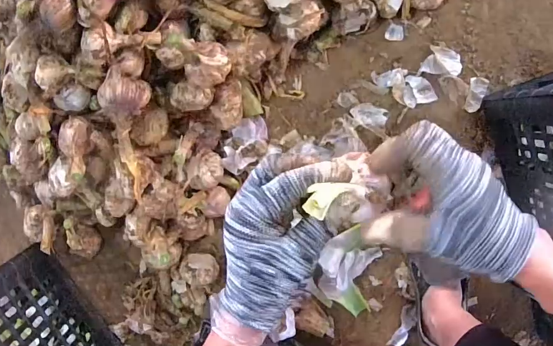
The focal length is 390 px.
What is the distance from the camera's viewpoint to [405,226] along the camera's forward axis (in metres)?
0.240

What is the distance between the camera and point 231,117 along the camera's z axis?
461mm

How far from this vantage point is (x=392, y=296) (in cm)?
54.1

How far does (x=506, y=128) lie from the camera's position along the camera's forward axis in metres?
0.439

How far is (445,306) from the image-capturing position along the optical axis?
44.2cm

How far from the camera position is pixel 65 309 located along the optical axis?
538 millimetres

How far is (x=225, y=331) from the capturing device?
0.269 meters

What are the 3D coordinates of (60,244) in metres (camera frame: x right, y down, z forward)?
(-0.372, 0.117, 0.570)

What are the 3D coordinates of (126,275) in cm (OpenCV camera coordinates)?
(-25.0, 16.3, 57.9)

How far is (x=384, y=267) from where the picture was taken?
0.536 meters

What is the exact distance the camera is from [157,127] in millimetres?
455
